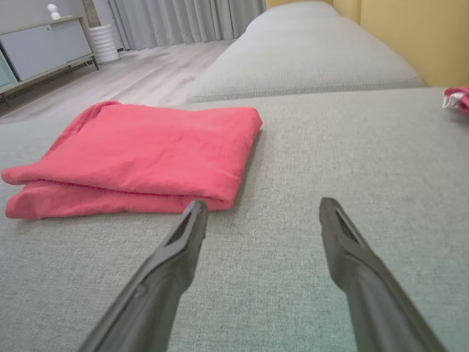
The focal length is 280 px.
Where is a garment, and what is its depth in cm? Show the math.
Position in the image: (141, 154)
Edges: (37, 161), (251, 152)
Size in the image = sqrt((251 - 37)^2 + (161 - 152)^2) = 214 px
Actual size: about 19.3 cm
Depth = focal length * actual size / size in the image = 280 * 19.3 / 214 = 25.3 cm
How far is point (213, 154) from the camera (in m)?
0.228
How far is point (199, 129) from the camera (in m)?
0.250
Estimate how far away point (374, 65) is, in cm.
61.0
